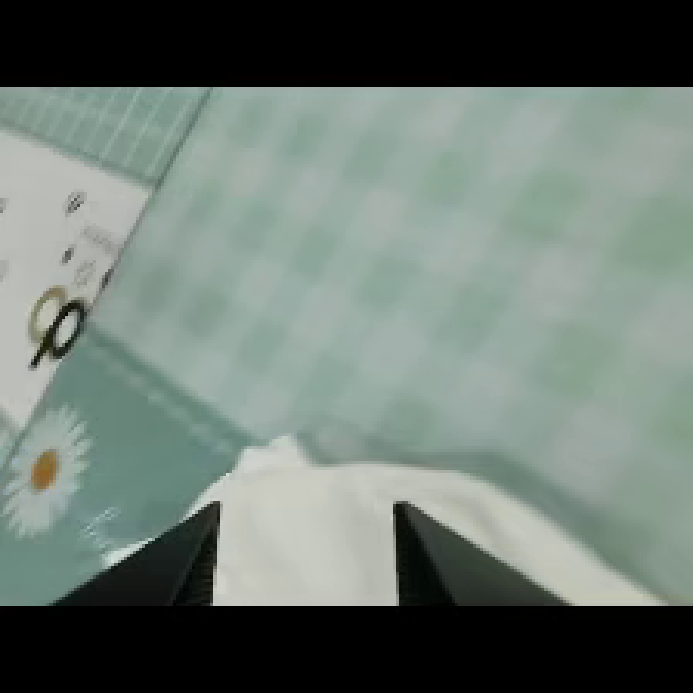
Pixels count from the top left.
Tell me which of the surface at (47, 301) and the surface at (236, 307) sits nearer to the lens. surface at (236, 307)
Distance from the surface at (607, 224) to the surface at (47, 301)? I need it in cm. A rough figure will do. 55
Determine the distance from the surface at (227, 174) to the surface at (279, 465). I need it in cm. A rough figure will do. 27
